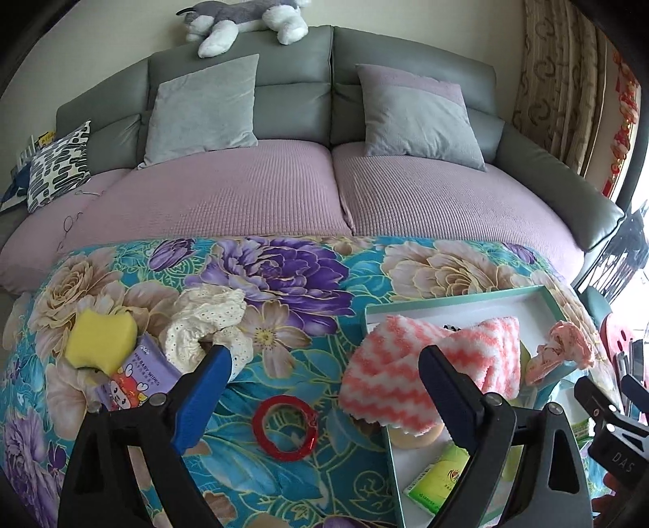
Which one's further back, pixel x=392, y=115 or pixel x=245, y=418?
pixel x=392, y=115
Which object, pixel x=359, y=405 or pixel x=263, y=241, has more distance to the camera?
pixel x=263, y=241
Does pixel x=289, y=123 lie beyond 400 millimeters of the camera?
Yes.
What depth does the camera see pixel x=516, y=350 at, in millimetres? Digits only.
163
